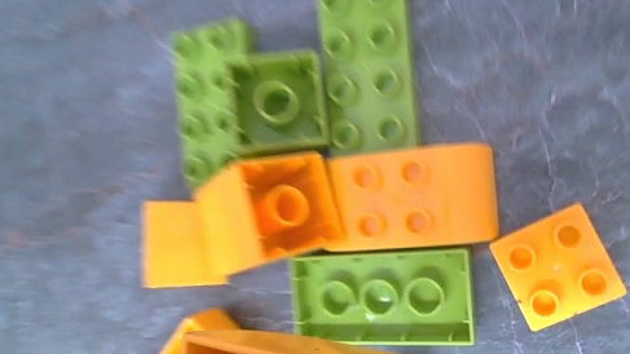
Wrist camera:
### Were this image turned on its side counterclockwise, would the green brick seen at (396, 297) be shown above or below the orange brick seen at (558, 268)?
Below

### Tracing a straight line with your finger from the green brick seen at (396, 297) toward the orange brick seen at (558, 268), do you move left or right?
Right

